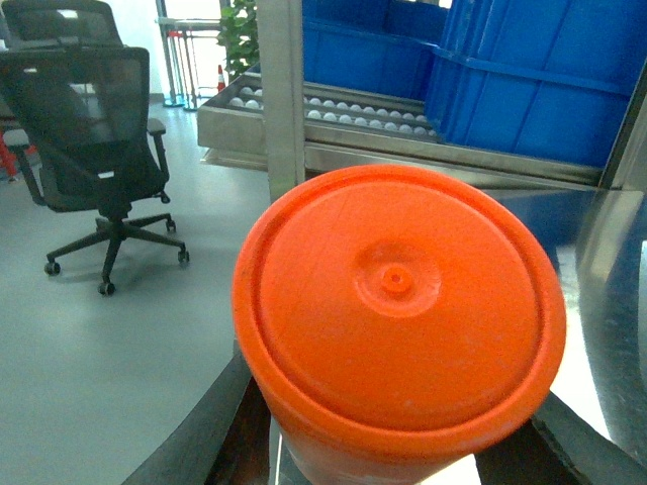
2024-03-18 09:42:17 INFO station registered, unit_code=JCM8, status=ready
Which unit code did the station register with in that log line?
The station registered with unit code JCM8.

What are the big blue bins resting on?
The blue bins are on a metal rack fitted with rows of pale rollers.

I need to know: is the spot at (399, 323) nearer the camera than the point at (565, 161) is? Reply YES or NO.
YES.

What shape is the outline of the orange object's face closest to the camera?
Round

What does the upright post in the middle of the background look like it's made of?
Metal

